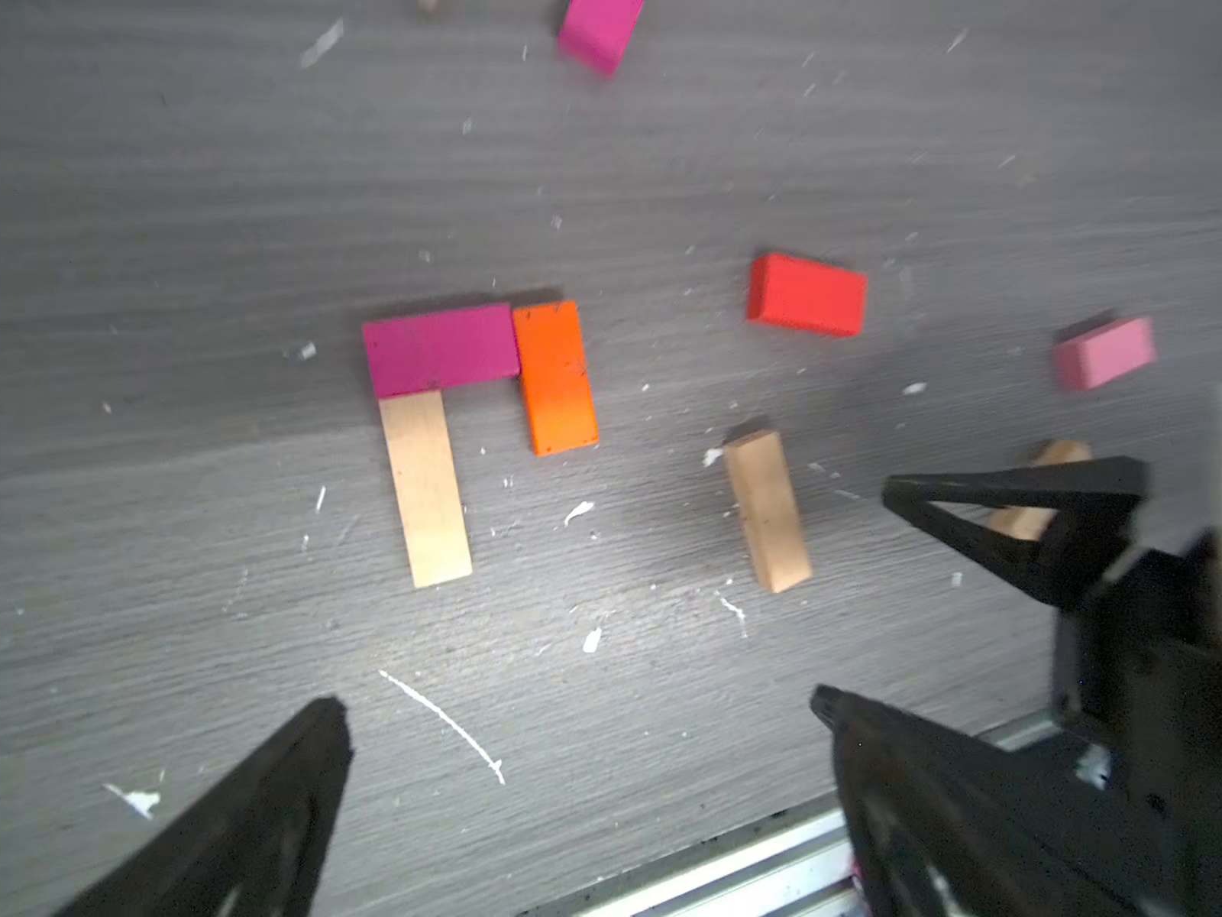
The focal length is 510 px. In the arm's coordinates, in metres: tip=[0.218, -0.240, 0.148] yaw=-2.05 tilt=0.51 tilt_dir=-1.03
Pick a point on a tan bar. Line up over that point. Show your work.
Tan bar: pixel (425, 490)
Spot straight below the gripper: (490, 549)
Gap right in the image ≈ -0.027 m
Gap up in the image ≈ 0.028 m
Image right, in the arm's axes = (cos(yaw), sin(yaw)) = (cos(-2.05), sin(-2.05)) = (-0.461, -0.887)
Image up, in the arm's axes = (-sin(yaw), cos(yaw)) = (0.887, -0.461)
Move = gap right * image right + gap up * image up = -0.027 * (-0.461, -0.887) + 0.028 * (0.887, -0.461) = (0.037, 0.011) m
Target = tip + move = (0.218, -0.240) + (0.037, 0.011) = (0.255, -0.229) m
Length of the move = sqrt(0.037^2 + 0.011^2) = 0.039 m
Lined up before moving (within 0.02 m)? 0.039 >= 0.02, so no
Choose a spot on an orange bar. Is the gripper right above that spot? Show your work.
Orange bar: pixel (554, 377)
Spot straight below the gripper: (490, 549)
Gap right in the image ≈ 0.026 m
Gap up in the image ≈ 0.071 m
Image right, in the arm's axes = (cos(yaw), sin(yaw)) = (cos(-2.05), sin(-2.05)) = (-0.461, -0.887)
Image up, in the arm's axes = (-sin(yaw), cos(yaw)) = (0.887, -0.461)
Move = gap right * image right + gap up * image up = 0.026 * (-0.461, -0.887) + 0.071 * (0.887, -0.461) = (0.051, -0.056) m
Target = tip + move = (0.218, -0.240) + (0.051, -0.056) = (0.269, -0.296) m
Length of the move = sqrt(0.051^2 + (-0.056)^2) = 0.076 m
Lined up (within 0.02 m)? 0.076 >= 0.02, so no
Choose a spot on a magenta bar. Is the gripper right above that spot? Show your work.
Magenta bar: pixel (438, 349)
Spot straight below the gripper: (490, 549)
Gap right in the image ≈ -0.022 m
Gap up in the image ≈ 0.081 m
Image right, in the arm's axes = (cos(yaw), sin(yaw)) = (cos(-2.05), sin(-2.05)) = (-0.461, -0.887)
Image up, in the arm's axes = (-sin(yaw), cos(yaw)) = (0.887, -0.461)
Move = gap right * image right + gap up * image up = -0.022 * (-0.461, -0.887) + 0.081 * (0.887, -0.461) = (0.082, -0.018) m
Target = tip + move = (0.218, -0.240) + (0.082, -0.018) = (0.300, -0.258) m
Length of the move = sqrt(0.082^2 + (-0.018)^2) = 0.084 m
Lined up (within 0.02 m)? 0.084 >= 0.02, so no
